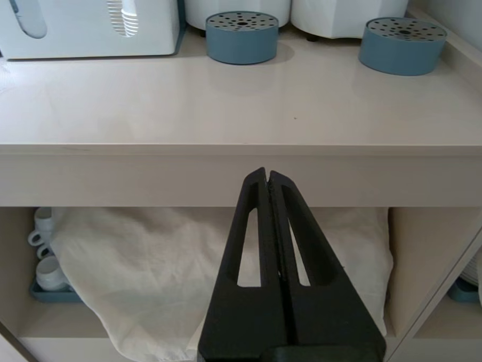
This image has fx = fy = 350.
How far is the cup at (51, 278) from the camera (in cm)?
76.2
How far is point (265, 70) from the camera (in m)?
0.53
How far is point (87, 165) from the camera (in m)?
0.41
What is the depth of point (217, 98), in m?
0.47
